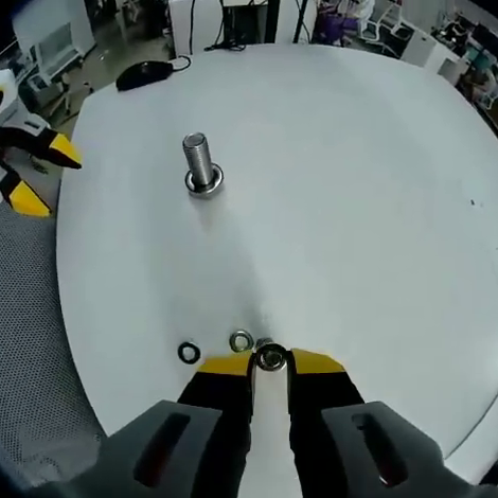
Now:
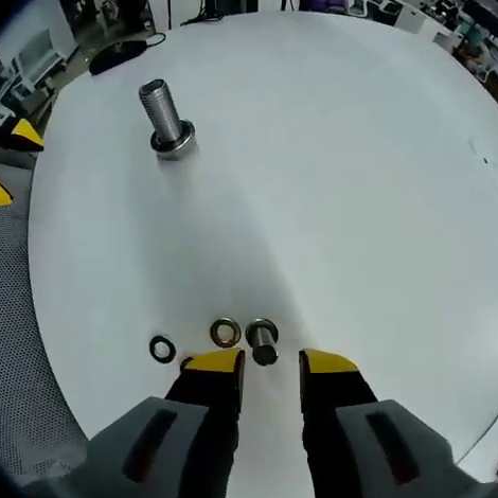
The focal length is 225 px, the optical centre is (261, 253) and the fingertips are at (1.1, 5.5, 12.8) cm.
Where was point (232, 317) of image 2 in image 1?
[247, 330]
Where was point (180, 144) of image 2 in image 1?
[211, 188]
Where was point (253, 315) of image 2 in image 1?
[263, 330]
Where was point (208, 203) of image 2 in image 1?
[232, 240]
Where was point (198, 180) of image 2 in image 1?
[224, 218]
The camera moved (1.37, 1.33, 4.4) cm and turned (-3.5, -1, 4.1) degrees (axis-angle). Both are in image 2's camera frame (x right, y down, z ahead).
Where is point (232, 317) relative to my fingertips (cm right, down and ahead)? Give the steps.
Match in image 1: (247, 330)
Lens distortion: small
With the camera's turn undone = (247, 330) rotated by (3.5, 1, -4.1) degrees = (256, 316)
Shift in x = 256 - 232 = 24 px
Pixels from centre = 256 - 261 = -5 px
Depth = (focal length * move right - pixels from centre * move ahead) / shift = (225 * 1.37 - (-5) * 4.4) / 24 = (308.25 - (-22)) / 24 = 330.25 / 24 = 13.8 cm
Right of the camera ~ -1.9 cm
Down from the camera ~ 4.1 cm
From the fingertips = (right, down, depth) - fingertips = (-1.9, 4.1, 13.8) - (1.1, 5.5, 12.8) = (-3.0, -1.4, 1.0) cm
Is that point where the fingertips would close? maybe
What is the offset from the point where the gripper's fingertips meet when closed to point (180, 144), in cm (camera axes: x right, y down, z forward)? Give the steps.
Match in image 1: (211, 188)
Lens distortion: too large to triangulate
Estimated depth ~ 14.4 cm
Right of the camera ~ -6.0 cm
Down from the camera ~ -8.0 cm
From the fingertips = (right, down, depth) - fingertips = (-6.0, -8.0, 14.4) - (1.1, 5.5, 12.8) = (-7.1, -13.5, 1.6) cm
Is that point where the fingertips would close? no
